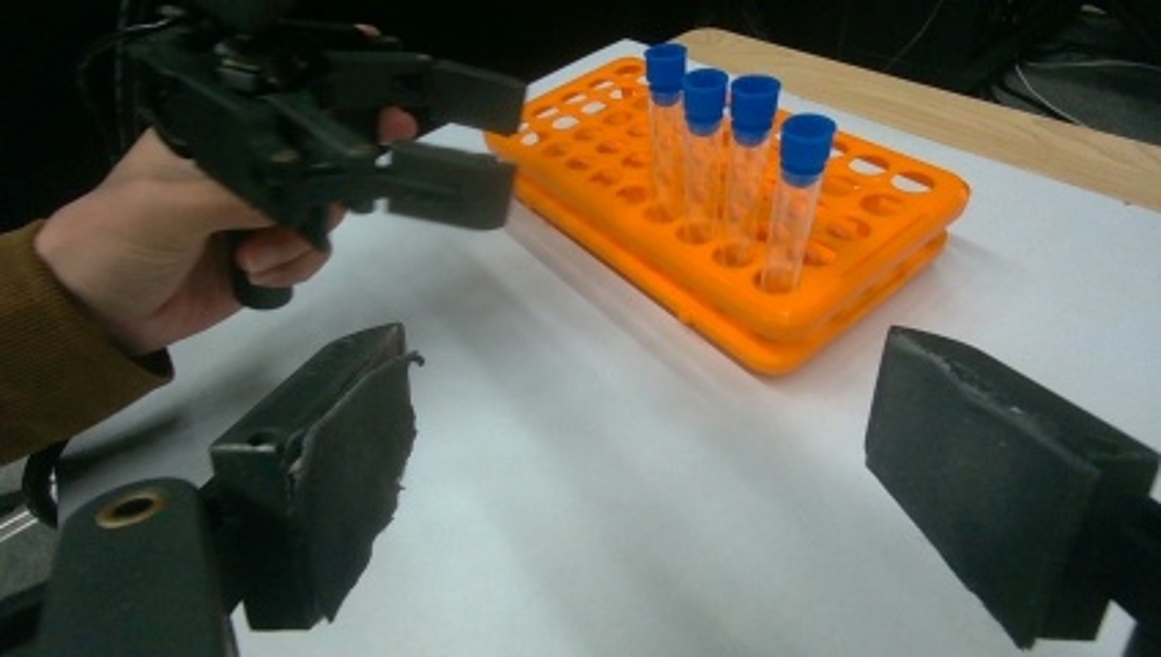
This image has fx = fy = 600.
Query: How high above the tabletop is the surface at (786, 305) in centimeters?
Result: 5 cm
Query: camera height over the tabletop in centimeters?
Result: 22 cm
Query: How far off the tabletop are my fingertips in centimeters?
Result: 13 cm
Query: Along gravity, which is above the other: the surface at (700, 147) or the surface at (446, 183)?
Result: The surface at (446, 183)
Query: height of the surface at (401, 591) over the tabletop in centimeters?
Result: 0 cm
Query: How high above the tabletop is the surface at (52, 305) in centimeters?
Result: 9 cm
